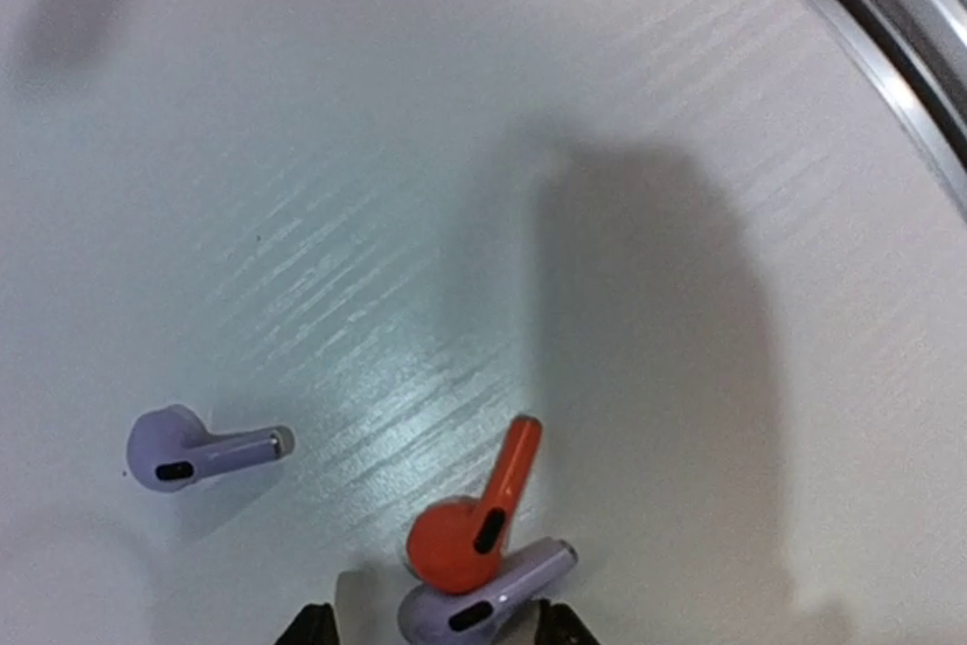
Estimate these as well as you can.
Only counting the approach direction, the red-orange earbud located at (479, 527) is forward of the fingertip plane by 0.6 centimetres.
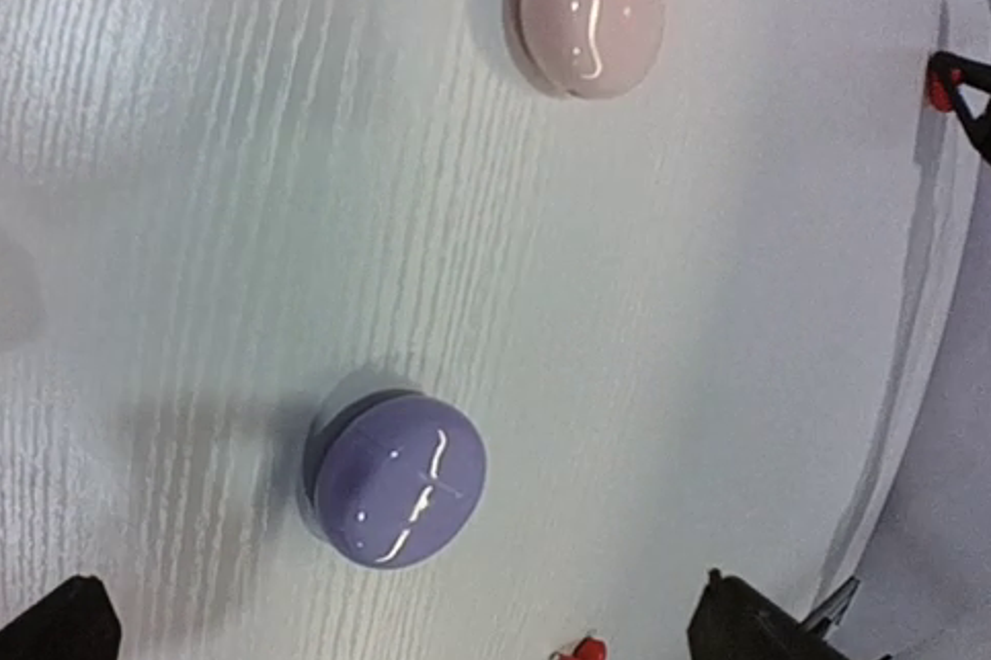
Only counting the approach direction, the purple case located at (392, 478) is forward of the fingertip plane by 6.9 centimetres.
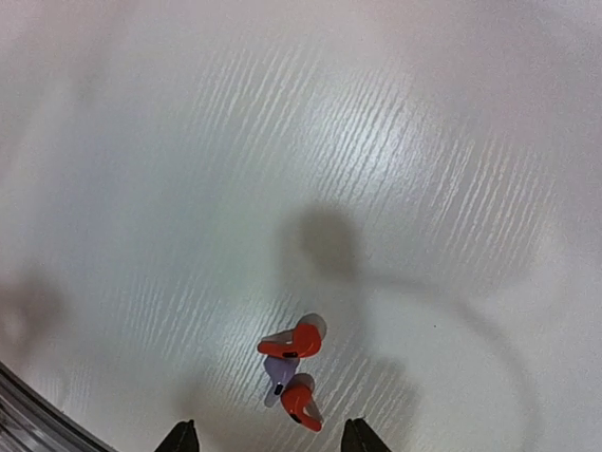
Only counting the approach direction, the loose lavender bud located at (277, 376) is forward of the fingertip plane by 6.7 centimetres.
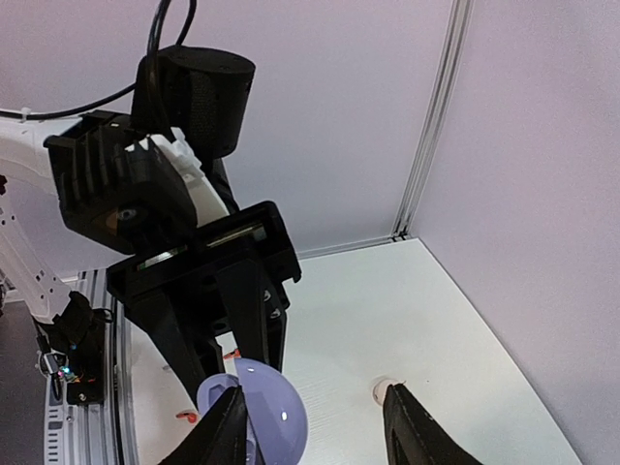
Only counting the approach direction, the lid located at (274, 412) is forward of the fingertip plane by 0.9 centimetres.
